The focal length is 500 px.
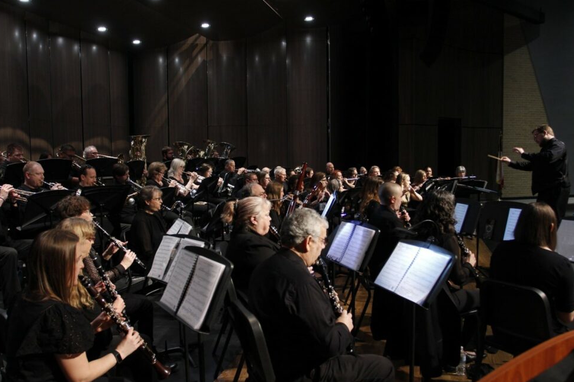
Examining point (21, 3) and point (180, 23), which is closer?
point (21, 3)

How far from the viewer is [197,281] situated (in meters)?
2.37

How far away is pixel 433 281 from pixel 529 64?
1426 centimetres

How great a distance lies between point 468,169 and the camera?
14.3 m

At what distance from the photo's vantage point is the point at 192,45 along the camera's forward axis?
45.6ft

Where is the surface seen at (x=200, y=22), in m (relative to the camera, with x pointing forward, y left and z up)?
(11.75, 2.03, 3.97)

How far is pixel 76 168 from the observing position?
7.68 meters

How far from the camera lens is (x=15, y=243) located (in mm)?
5009

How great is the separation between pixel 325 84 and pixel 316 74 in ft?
1.17

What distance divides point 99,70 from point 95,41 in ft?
2.27

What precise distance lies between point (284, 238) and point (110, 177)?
7.69 metres

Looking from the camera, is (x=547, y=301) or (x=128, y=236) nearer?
(x=547, y=301)

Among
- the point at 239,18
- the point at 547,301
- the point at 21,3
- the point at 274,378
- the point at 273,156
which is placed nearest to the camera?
the point at 274,378

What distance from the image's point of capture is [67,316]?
6.47 ft

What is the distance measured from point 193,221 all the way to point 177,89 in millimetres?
7642

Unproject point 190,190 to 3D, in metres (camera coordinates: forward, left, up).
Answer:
(7.73, 1.51, 0.01)

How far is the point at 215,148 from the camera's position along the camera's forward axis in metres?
13.3

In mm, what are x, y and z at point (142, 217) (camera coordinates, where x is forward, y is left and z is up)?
(4724, 1375, -248)

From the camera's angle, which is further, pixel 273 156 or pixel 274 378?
pixel 273 156

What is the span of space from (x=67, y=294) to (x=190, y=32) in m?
11.6

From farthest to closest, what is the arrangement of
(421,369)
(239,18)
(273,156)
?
(273,156), (239,18), (421,369)

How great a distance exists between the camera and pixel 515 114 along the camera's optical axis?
14733mm

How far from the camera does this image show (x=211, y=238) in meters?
5.34
